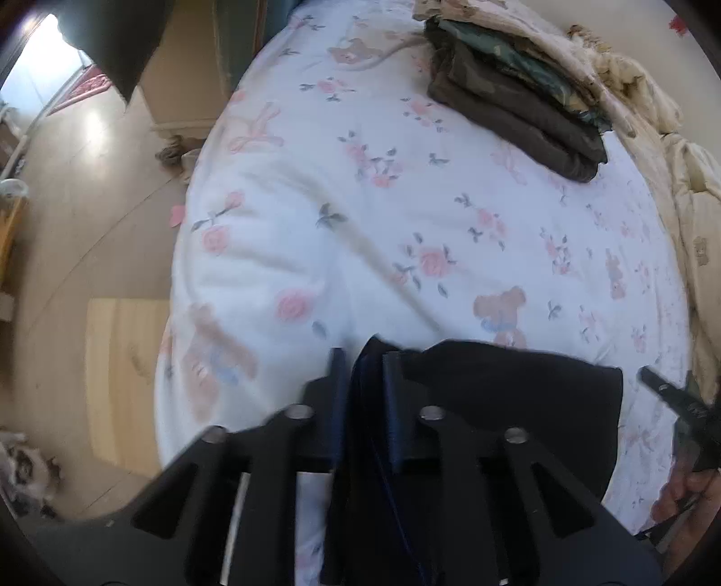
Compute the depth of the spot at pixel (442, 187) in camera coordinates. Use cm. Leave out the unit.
20.1
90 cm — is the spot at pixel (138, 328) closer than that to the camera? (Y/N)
Y.
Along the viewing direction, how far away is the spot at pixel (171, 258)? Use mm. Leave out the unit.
559
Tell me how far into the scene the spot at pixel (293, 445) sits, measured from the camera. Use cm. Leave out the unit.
6.7
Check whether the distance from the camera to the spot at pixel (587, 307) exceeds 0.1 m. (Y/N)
Y.
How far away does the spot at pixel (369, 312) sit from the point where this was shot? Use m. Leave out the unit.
0.159
